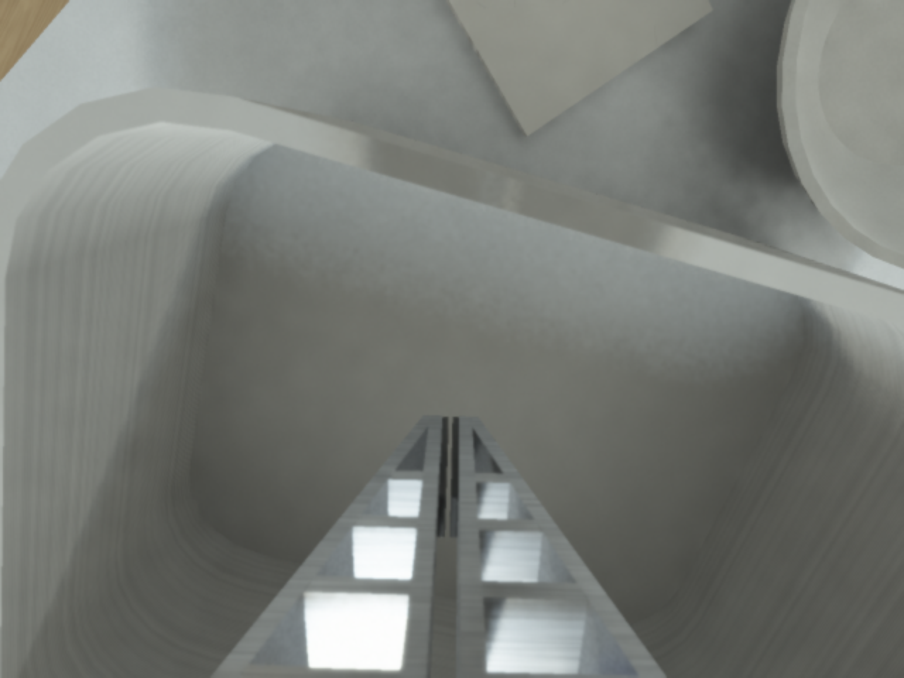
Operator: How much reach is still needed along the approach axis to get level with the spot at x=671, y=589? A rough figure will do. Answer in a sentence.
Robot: The forward distance from the fingertips along the tool axis to the spot at x=671, y=589 is 6 cm.
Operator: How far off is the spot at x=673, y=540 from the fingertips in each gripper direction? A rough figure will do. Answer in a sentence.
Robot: The move that takes the tool tip to the spot at x=673, y=540, in its own frame, is 8 cm right, 8 cm down and 6 cm forward.
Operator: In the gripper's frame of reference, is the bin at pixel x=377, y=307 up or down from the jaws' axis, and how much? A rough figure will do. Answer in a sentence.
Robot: In the tool frame, the up-or-down offset from the tool line to the bin at pixel x=377, y=307 is 1 cm up.
